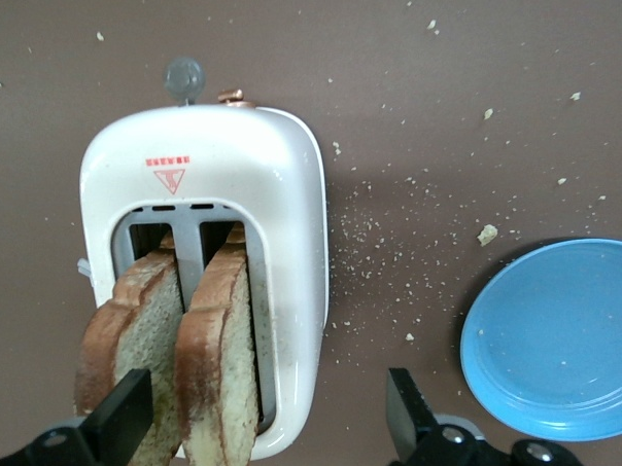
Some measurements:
Q: Please report the distance between the fingertips and the blue plate at pixel (543, 330). Answer in cm. Answer in JSON.
A: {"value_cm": 31.7}
Q: Please report the distance between the fingertips and the slice at pixel (215, 370). Answer in cm. Answer in JSON.
A: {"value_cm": 2.3}
